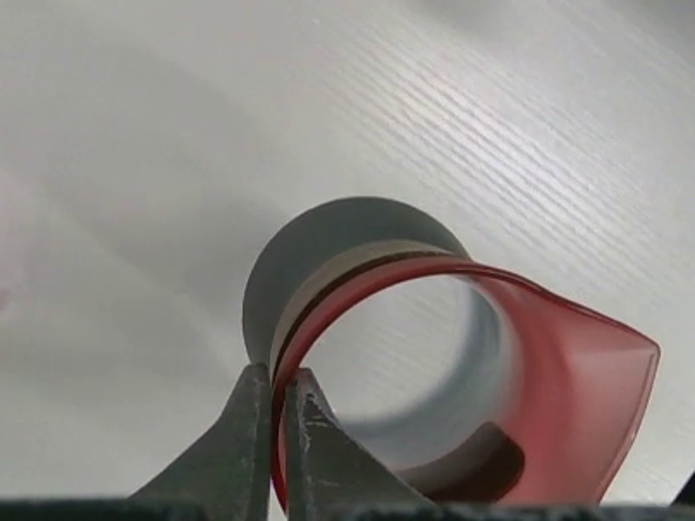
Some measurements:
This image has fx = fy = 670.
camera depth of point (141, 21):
31 cm.
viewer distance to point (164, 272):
32 cm.
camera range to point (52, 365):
31 cm.
